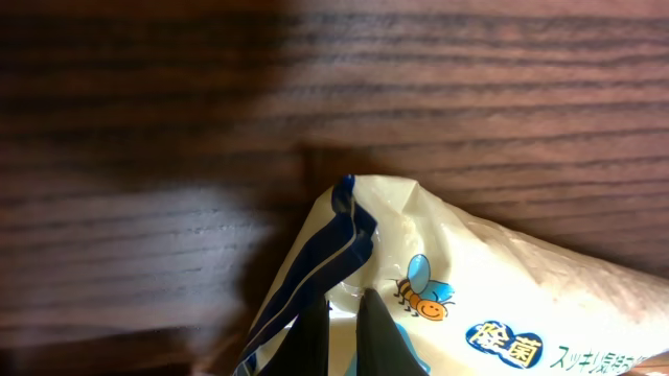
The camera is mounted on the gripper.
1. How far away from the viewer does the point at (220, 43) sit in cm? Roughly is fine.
7
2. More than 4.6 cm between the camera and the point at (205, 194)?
Yes.
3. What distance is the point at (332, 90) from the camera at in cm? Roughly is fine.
8
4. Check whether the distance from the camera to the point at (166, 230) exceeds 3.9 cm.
Yes.
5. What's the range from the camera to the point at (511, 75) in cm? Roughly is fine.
9
